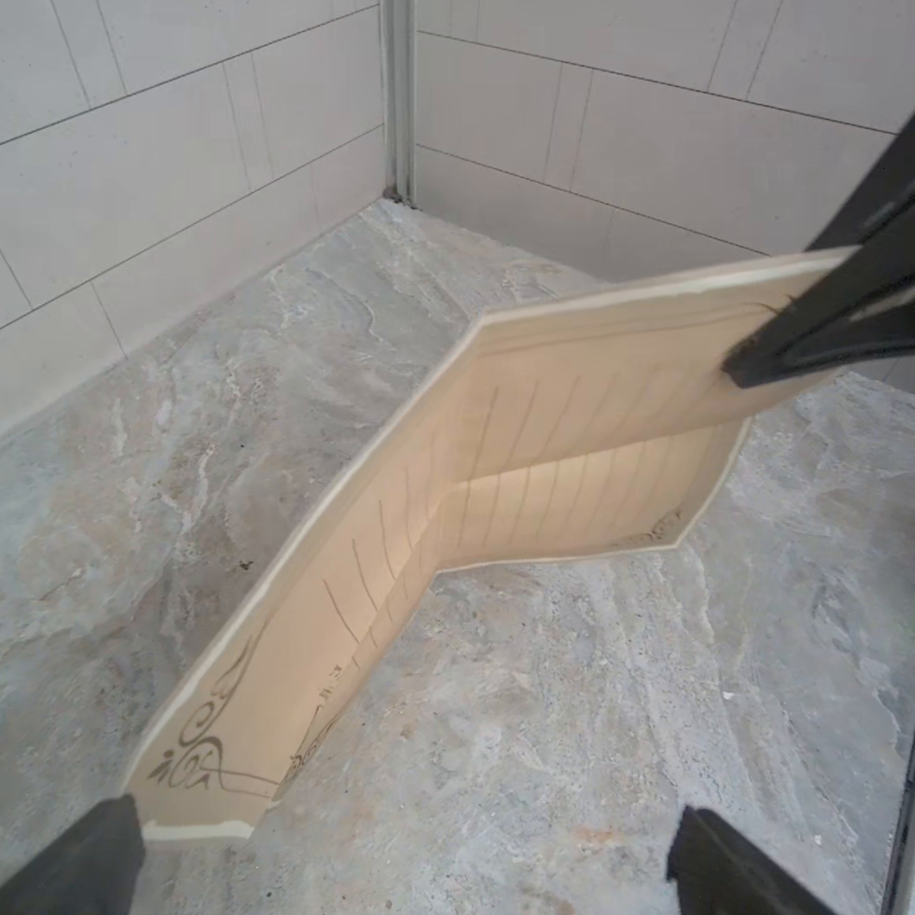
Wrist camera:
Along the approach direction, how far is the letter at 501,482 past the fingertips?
Approximately 124mm.

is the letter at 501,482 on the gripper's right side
Yes.

